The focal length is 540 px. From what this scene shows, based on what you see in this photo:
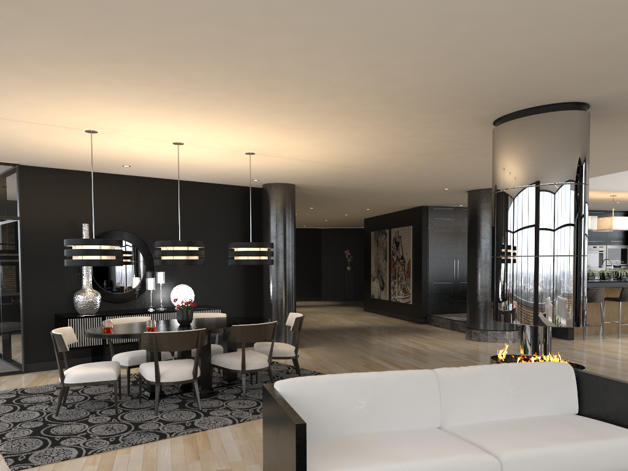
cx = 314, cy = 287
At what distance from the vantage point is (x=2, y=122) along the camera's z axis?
16.2 feet

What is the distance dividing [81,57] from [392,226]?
11.2m

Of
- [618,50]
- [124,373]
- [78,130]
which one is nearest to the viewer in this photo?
[618,50]

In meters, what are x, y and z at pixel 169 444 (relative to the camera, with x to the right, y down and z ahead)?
(-1.15, 1.25, 4.30)

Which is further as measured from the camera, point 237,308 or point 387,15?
point 237,308

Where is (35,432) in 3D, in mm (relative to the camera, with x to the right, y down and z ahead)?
(-2351, 1226, 4567)

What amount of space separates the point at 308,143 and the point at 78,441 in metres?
3.69

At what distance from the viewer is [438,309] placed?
12.6 meters

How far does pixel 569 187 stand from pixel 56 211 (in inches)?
248

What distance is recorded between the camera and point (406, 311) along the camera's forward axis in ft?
43.6

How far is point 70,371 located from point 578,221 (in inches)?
186

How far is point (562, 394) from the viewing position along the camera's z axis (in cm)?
337

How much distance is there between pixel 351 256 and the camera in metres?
20.3

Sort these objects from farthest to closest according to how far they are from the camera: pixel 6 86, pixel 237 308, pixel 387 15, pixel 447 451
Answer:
pixel 237 308 > pixel 6 86 > pixel 387 15 > pixel 447 451

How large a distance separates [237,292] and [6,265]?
11.3 ft

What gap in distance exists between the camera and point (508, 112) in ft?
15.4

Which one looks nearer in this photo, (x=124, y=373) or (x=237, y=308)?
(x=124, y=373)

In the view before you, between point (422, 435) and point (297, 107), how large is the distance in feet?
9.47

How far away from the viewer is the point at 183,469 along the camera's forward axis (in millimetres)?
3786

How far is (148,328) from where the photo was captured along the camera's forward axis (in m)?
5.35

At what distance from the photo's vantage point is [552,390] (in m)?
3.35

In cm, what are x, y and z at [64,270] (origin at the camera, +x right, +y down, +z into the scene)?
(-342, -23, 743)

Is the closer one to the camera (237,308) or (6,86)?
(6,86)
